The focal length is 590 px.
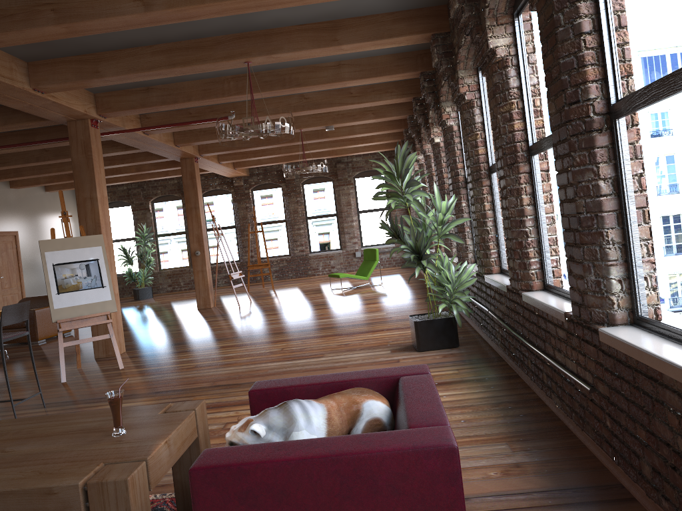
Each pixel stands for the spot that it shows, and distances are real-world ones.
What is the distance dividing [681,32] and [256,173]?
15051mm

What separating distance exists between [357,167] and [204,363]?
35.3 ft

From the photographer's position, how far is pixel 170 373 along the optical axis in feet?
20.3

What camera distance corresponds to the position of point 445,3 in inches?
229

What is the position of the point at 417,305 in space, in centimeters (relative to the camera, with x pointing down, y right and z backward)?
(118, 118, -903)

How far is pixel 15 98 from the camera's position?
20.7 ft

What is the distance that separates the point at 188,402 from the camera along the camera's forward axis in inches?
113

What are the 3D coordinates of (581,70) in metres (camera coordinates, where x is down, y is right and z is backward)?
(-0.75, 1.15, -2.83)

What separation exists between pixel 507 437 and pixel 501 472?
18.3 inches

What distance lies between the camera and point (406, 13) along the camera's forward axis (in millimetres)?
5874

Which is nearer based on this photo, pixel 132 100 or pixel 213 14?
pixel 213 14

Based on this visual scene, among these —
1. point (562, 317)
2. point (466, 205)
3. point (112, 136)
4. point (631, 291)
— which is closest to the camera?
point (631, 291)

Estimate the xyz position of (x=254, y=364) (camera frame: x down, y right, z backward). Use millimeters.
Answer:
(1419, -906, -6149)

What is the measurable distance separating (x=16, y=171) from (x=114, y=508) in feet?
39.4

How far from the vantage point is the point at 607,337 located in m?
2.71

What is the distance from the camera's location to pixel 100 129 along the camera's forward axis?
8301 mm

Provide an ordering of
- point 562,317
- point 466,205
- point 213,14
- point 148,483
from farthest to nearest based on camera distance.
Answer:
point 466,205, point 213,14, point 562,317, point 148,483

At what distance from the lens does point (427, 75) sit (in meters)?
7.33

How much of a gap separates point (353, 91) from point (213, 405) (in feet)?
18.0

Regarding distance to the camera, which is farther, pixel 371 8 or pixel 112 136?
pixel 112 136

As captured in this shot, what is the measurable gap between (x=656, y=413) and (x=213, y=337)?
672 centimetres

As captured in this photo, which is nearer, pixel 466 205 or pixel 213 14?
pixel 213 14

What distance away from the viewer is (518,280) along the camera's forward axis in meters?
4.41
